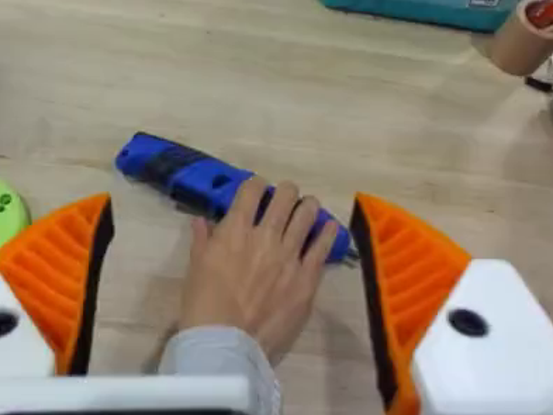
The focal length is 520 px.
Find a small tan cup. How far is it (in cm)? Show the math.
Location: (524, 45)
Edges: (506, 21), (545, 61)
Span in the image = sqrt((545 - 506)^2 + (61 - 21)^2) = 56 px
Actual span ≈ 5.6 cm
Distance = focal length * actual span / span in the image = 520 * 5.6 / 56 = 52.0 cm
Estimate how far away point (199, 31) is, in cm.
50.6
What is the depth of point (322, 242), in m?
0.386
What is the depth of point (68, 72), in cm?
48.3
